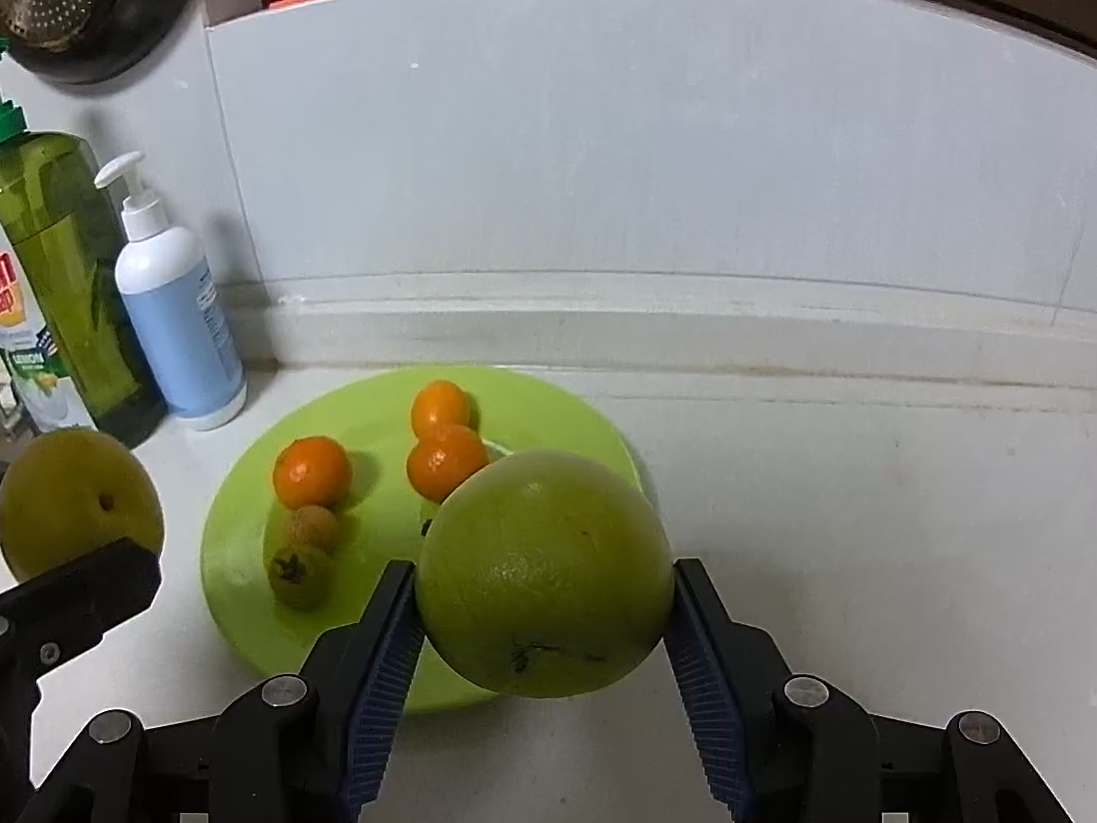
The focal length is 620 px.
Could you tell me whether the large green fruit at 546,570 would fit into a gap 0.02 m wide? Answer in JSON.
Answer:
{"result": false}
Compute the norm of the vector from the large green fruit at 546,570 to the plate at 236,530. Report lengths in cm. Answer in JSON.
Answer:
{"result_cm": 24.4}
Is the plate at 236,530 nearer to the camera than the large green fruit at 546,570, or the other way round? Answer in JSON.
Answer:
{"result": "large green fruit"}
